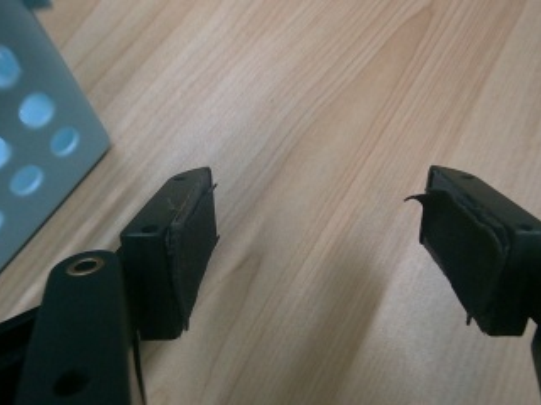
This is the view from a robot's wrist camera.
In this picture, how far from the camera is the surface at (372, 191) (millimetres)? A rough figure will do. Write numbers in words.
one hundred thirty-one millimetres
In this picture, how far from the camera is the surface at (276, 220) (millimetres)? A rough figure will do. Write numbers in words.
one hundred twenty-six millimetres
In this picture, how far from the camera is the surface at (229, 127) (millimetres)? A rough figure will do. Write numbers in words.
one hundred forty millimetres
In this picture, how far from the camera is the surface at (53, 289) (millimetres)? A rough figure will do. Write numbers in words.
sixty-six millimetres
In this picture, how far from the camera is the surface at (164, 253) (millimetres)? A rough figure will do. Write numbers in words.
seventy-three millimetres
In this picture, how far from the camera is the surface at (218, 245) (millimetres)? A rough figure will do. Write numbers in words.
one hundred twenty-three millimetres
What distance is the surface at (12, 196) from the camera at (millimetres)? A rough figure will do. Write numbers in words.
one hundred six millimetres
